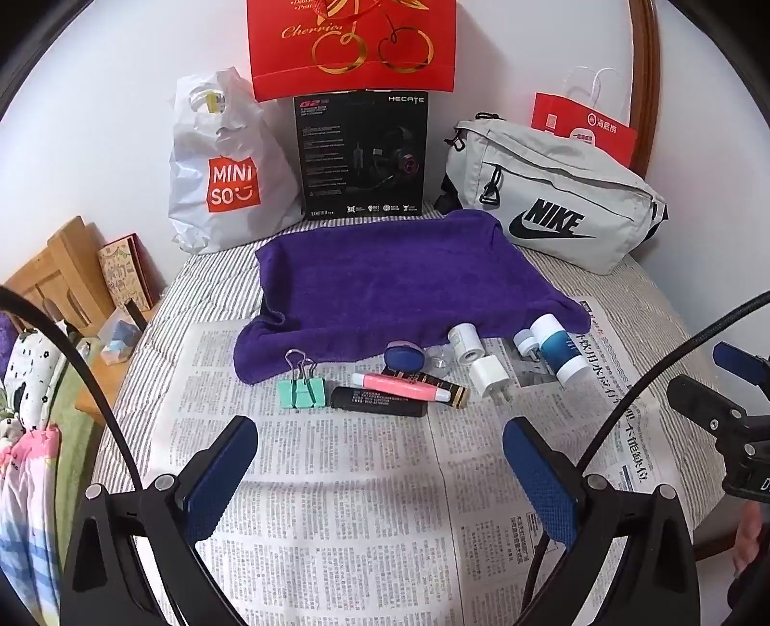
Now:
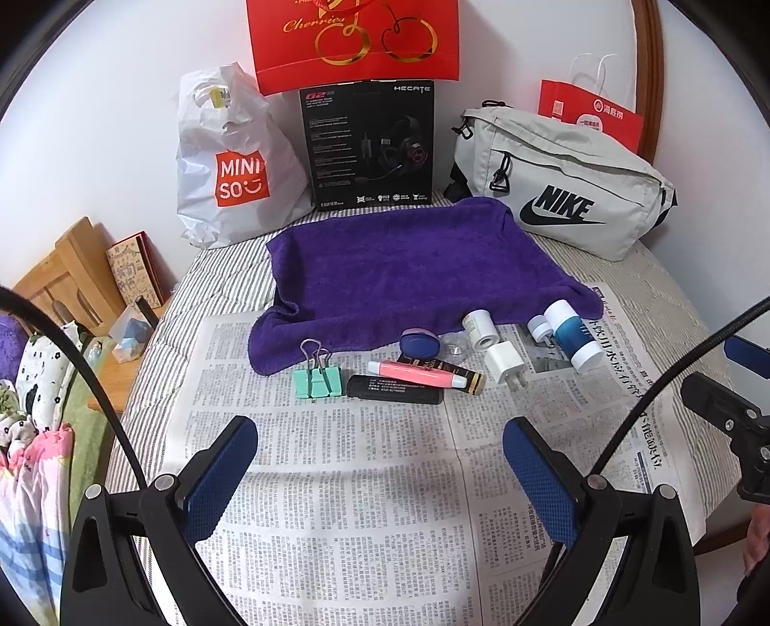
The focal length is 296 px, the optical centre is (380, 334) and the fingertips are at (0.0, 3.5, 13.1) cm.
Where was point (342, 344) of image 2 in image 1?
[327, 355]
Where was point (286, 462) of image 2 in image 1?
[269, 472]
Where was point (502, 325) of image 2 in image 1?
[487, 339]
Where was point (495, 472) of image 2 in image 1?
[477, 486]
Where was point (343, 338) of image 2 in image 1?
[329, 349]
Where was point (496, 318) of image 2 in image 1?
[482, 331]
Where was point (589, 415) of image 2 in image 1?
[574, 429]
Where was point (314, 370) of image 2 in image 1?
[298, 381]
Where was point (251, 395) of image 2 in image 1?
[236, 404]
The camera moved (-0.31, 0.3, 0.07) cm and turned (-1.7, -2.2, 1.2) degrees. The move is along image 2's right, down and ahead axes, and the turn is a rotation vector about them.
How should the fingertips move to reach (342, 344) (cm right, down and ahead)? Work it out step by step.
Match in image 1: (327, 355)
Lens distortion: small
With the camera's turn undone = (327, 355) rotated by (1.7, 2.2, -1.2) degrees = (339, 347)
Shift in x = 339 - 342 = -3 px, too small to triangulate
Estimated depth ~ 27.7 cm
Right of the camera = (x - centre x) * depth / focal length = (342 - 380) * 27.7 / 296 = -3.6 cm
Down from the camera = (y - centre y) * depth / focal length = (344 - 334) * 27.7 / 296 = 0.9 cm
Offset = (right, down, depth) - fingertips = (-3.6, 0.9, 27.7) - (0.0, 3.5, 13.1) = (-3.6, -2.6, 14.6) cm
If I closed now, would that point be between the fingertips? no
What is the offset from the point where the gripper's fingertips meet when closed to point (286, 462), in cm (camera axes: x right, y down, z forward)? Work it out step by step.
Match in image 1: (269, 472)
Lens distortion: too large to triangulate
Estimated depth ~ 21.5 cm
Right of the camera ~ -7.7 cm
Down from the camera ~ 10.4 cm
Offset = (right, down, depth) - fingertips = (-7.7, 10.4, 21.5) - (0.0, 3.5, 13.1) = (-7.7, 6.9, 8.4) cm
If I closed now, would that point be between the fingertips? no
